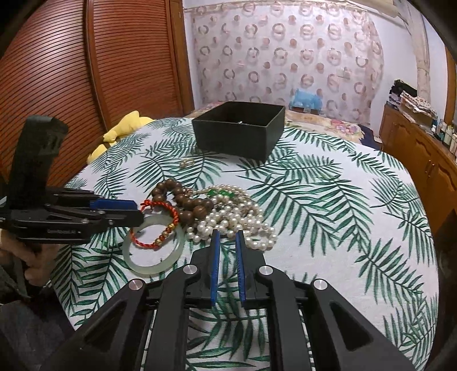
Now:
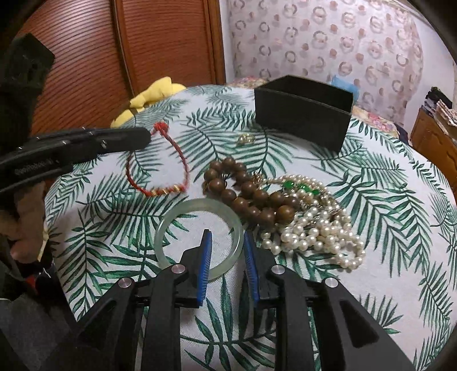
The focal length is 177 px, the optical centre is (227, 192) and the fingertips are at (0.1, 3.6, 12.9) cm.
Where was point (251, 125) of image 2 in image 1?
[194, 151]
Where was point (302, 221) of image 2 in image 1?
[215, 216]
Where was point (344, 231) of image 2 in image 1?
[253, 220]
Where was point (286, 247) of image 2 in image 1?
[204, 236]
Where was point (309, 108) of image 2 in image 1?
[236, 130]
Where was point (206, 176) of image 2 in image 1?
[152, 193]
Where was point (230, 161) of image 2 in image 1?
[171, 181]
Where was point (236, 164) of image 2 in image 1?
[174, 183]
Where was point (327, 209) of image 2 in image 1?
[239, 206]
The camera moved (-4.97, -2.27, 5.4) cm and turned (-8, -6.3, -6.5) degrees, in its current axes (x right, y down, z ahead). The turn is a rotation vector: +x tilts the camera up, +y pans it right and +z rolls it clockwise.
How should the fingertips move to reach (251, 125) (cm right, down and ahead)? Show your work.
In image 1: (194, 151)
Lens distortion: too large to triangulate
Depth by eye ≈ 24.2 cm
Right of the camera ≈ 3.5 cm
Down from the camera ≈ -9.8 cm
From the fingertips = (right, down, depth) - fingertips = (3.5, -9.8, 24.2) - (0.1, 3.6, 12.9) = (3.4, -13.4, 11.3) cm
Between the fingers? no
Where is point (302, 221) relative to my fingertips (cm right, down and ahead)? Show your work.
In image 1: (215, 216)
Lens distortion: too large to triangulate
Depth by eye ≈ 12.2 cm
Right of the camera ≈ 5.6 cm
Down from the camera ≈ 2.1 cm
From the fingertips = (right, down, depth) - fingertips = (5.6, 2.1, 12.2) - (0.1, 3.6, 12.9) = (5.5, -1.5, -0.7) cm
Between the fingers? no
